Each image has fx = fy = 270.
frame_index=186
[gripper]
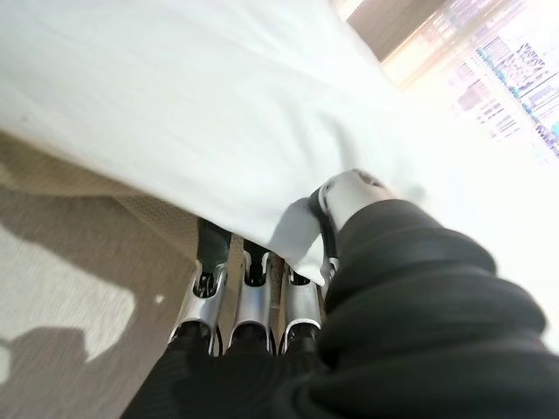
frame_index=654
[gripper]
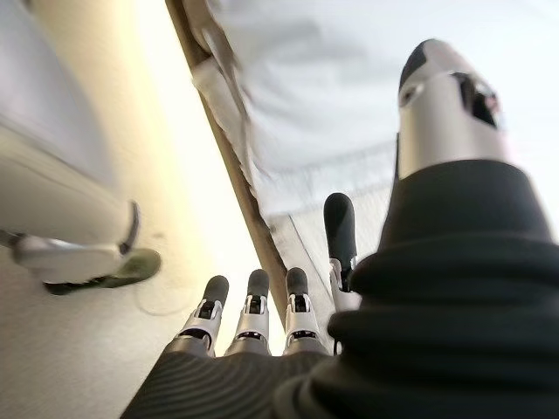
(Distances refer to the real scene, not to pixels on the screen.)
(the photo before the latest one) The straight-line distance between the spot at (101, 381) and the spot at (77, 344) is 1.0 in.
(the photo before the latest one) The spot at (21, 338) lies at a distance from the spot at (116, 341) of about 2.0 in.
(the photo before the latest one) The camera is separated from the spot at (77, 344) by 6.2 in.
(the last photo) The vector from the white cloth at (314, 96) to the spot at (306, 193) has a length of 5.2 in.
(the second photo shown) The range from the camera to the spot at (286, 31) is 14.0 in.
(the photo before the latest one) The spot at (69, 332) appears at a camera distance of 6.2 in.
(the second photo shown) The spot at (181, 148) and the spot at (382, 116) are 17.6 in apart.
